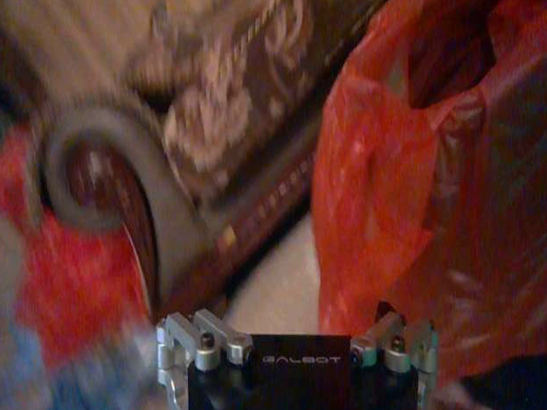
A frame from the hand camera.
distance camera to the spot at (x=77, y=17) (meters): 1.965
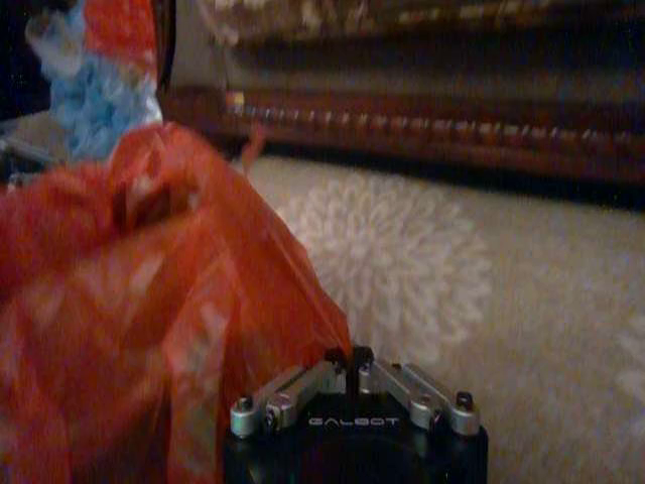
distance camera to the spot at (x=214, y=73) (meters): 0.788
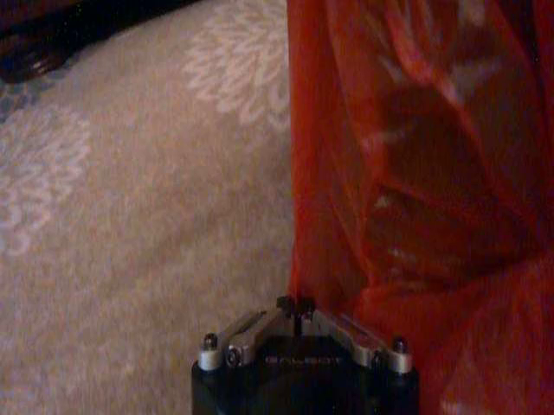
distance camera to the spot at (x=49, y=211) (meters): 0.371
